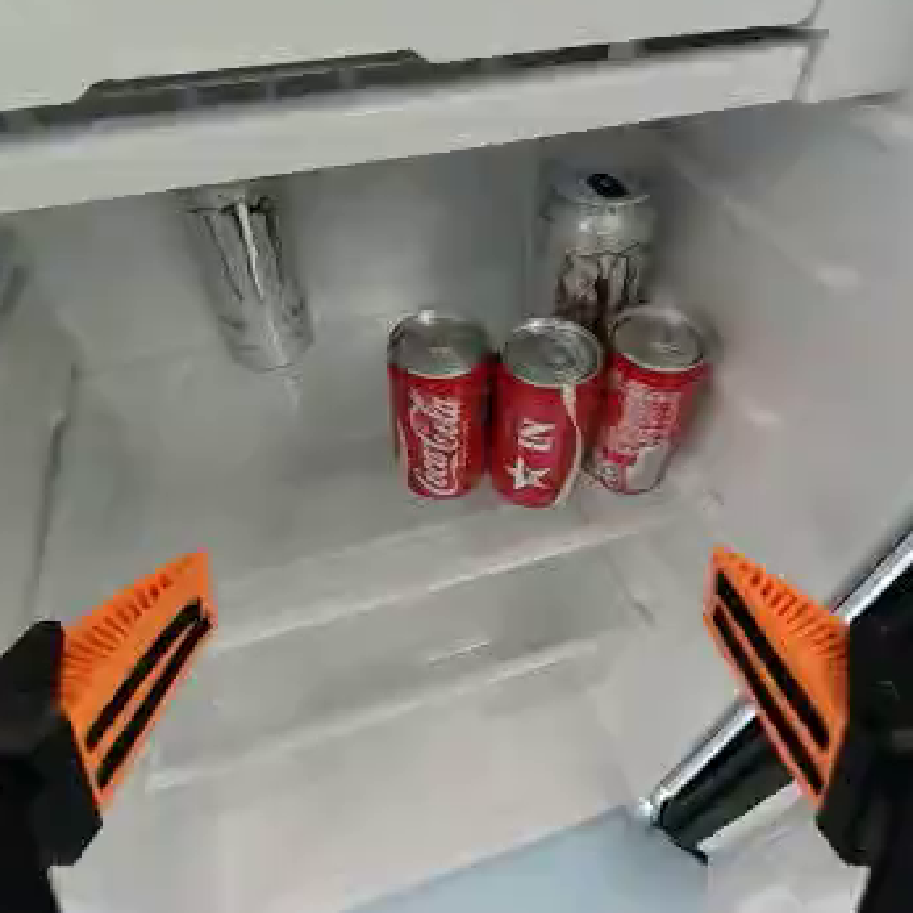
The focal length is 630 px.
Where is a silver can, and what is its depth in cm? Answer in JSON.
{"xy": [601, 253], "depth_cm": 33.3}
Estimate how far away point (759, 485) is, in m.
0.34
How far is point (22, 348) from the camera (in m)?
0.38
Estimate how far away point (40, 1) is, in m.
0.13
